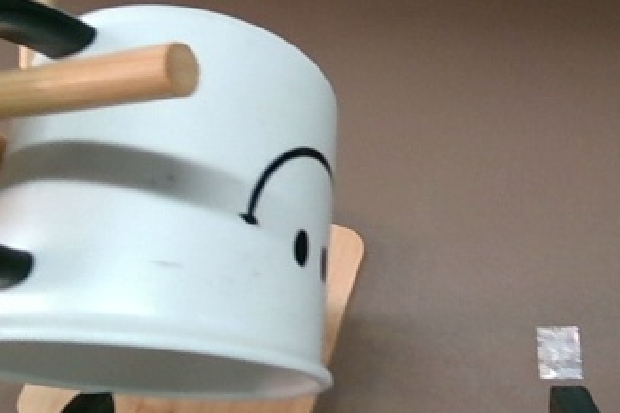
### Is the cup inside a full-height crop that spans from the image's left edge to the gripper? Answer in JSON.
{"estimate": "yes"}

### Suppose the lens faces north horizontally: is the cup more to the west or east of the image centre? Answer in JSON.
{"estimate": "west"}

